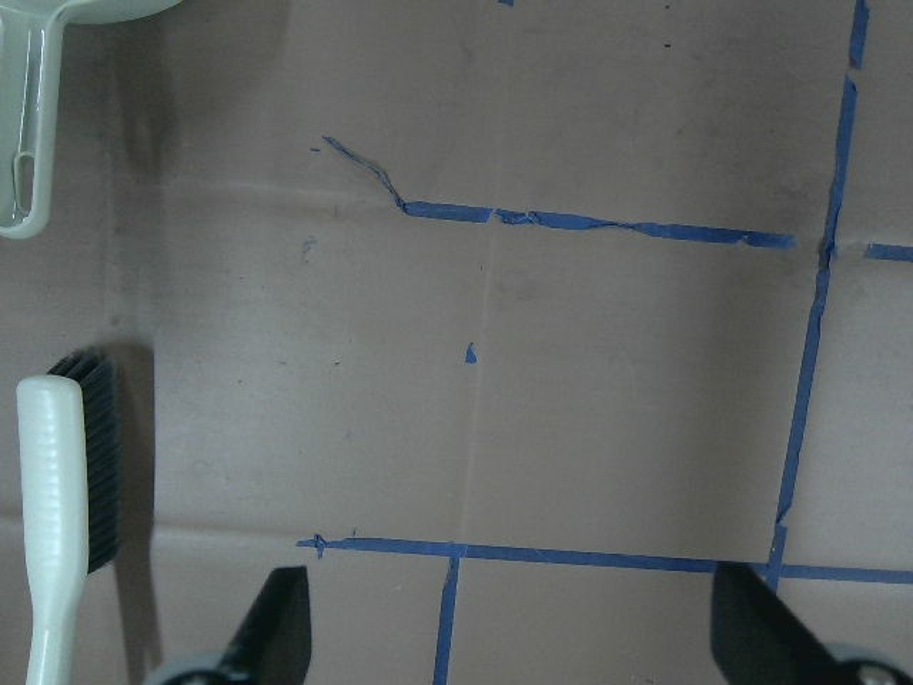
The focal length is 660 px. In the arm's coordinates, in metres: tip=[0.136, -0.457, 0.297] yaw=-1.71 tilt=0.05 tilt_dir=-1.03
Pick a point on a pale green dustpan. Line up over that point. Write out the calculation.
Pale green dustpan: at (33, 24)
Spot straight below the gripper: (460, 392)
Offset right in the image ≈ -0.234 m
Offset up in the image ≈ 0.223 m
Image right, in the arm's axes = (cos(yaw), sin(yaw)) = (cos(-1.71), sin(-1.71)) = (-0.139, -0.990)
Image up, in the arm's axes = (-sin(yaw), cos(yaw)) = (0.990, -0.139)
Move = offset right · image right + offset up · image up = -0.234 · (-0.139, -0.990) + 0.223 · (0.990, -0.139) = (0.253, 0.201) m
Goal = tip + move = (0.136, -0.457) + (0.253, 0.201) = (0.389, -0.256) m
Distance to move = √(0.253² + 0.201²) = 0.323 m
Already lined up (within 0.02 m)? 0.323 ≥ 0.02, so no
